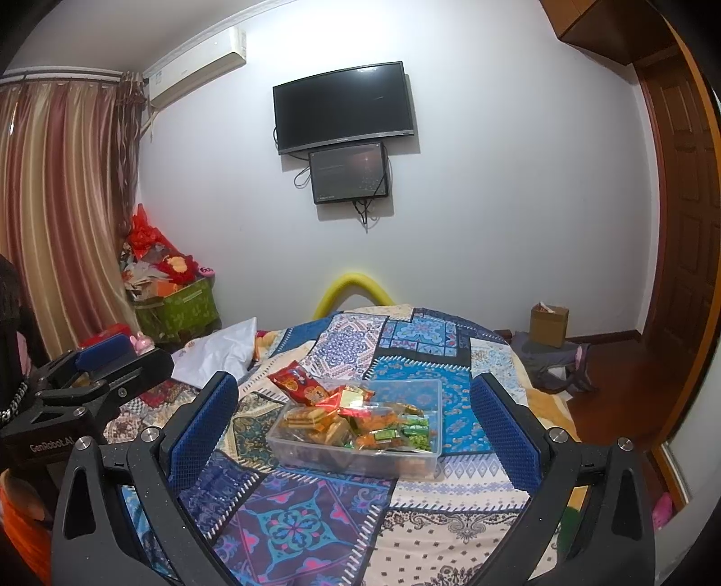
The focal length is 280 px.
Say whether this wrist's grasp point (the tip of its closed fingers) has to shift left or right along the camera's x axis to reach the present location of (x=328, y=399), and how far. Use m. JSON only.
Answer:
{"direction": "left", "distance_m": 0.038}

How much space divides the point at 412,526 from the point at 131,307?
6.321 feet

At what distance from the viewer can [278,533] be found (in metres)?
0.258

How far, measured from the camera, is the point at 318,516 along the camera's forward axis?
0.941 ft

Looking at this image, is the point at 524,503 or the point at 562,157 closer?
the point at 524,503

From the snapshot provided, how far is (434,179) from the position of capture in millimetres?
1292

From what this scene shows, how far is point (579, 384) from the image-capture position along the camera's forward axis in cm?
101.9

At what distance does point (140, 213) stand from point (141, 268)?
56.2 centimetres

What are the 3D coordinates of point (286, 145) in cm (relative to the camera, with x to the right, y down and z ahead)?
(-34.8, -81.7, 129.7)

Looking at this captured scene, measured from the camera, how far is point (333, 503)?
31.1cm

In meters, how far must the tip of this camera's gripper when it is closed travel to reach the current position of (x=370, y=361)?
0.517

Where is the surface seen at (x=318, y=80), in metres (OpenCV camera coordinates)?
(-0.176, -1.147, 1.131)

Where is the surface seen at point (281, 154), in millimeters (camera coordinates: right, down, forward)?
(-383, -783, 1340)

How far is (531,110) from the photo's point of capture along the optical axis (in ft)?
3.333

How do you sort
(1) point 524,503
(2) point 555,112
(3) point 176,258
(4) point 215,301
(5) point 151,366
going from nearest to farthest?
(5) point 151,366, (1) point 524,503, (2) point 555,112, (3) point 176,258, (4) point 215,301

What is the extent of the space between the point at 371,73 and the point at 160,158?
63.32 inches

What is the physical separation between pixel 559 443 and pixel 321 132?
4.919 ft

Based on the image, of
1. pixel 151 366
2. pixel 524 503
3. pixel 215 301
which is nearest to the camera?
pixel 151 366

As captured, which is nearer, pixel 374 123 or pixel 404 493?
pixel 404 493

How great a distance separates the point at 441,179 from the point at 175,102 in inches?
77.49

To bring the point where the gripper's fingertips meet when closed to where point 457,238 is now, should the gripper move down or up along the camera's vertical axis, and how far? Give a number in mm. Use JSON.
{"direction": "up", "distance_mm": 354}

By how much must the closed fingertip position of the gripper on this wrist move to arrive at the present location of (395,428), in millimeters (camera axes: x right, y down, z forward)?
(57, 135, 211)

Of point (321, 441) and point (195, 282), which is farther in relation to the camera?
point (195, 282)

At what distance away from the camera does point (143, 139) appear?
4.895 ft

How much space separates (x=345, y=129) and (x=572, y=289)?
5.212ft

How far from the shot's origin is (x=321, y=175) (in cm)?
132.1

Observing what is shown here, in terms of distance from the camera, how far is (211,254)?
5.593 feet
